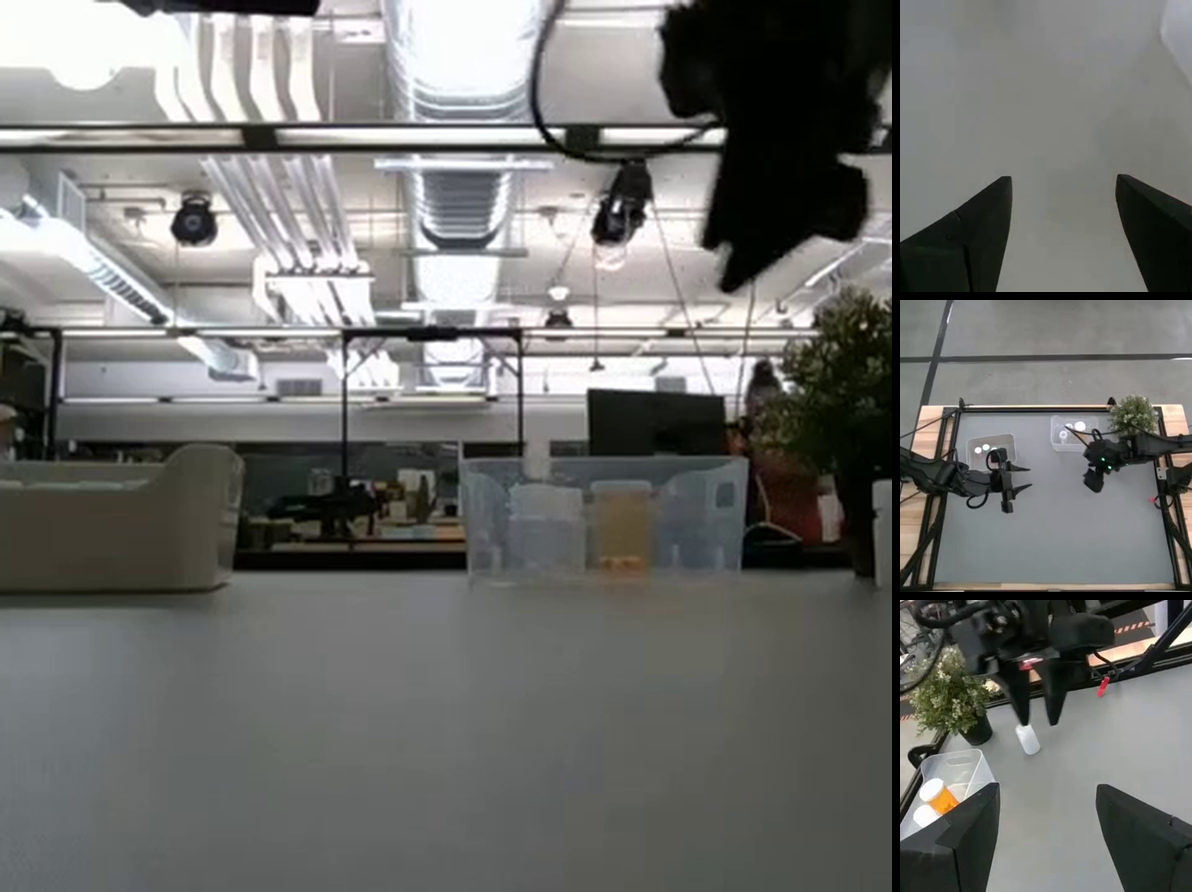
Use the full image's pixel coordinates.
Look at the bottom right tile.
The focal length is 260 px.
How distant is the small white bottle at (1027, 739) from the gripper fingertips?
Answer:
39.8 cm
